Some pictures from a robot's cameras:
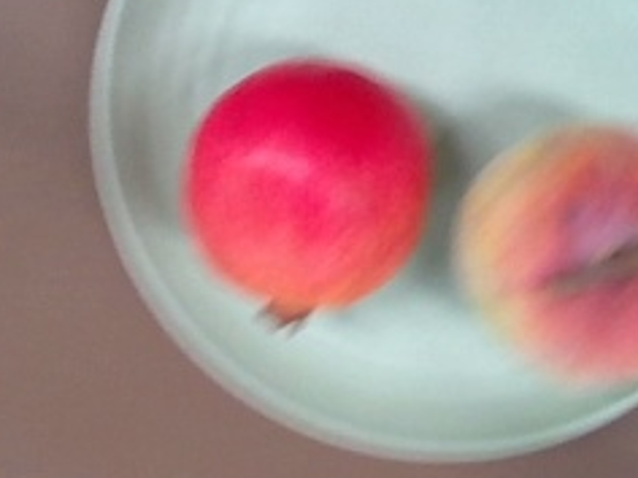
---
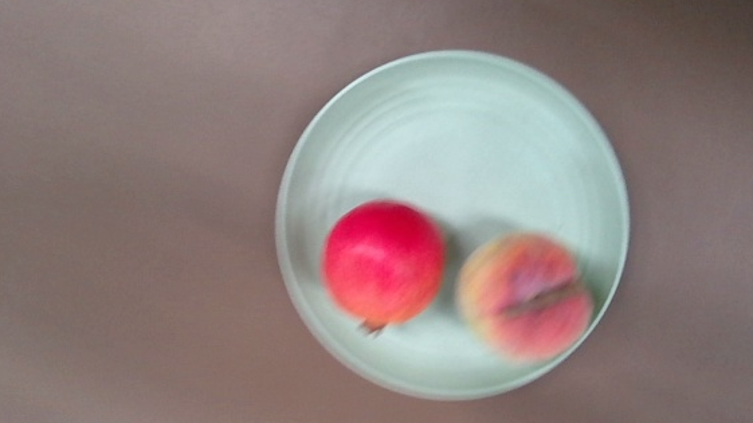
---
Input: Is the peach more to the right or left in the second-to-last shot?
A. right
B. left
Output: A. right
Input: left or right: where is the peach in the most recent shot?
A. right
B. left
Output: A. right
